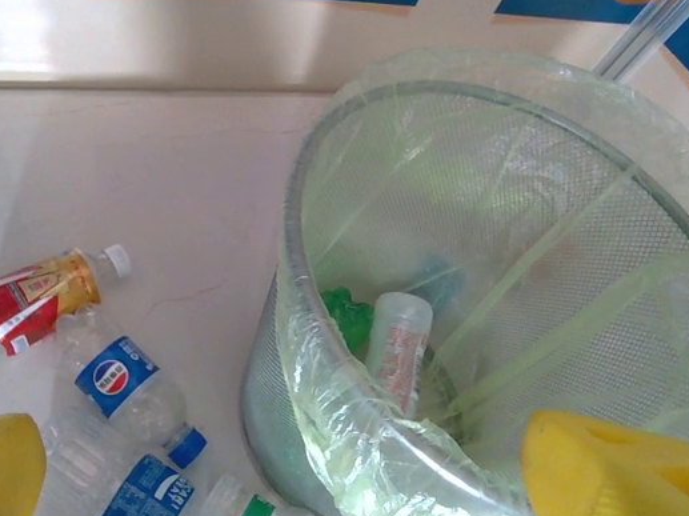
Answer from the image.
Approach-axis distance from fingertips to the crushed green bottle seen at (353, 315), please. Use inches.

13.8 inches

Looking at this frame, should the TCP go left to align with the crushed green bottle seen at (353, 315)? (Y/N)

N

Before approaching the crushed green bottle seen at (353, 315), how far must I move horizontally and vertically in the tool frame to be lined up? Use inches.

right 2.9 inches, then down 8.0 inches

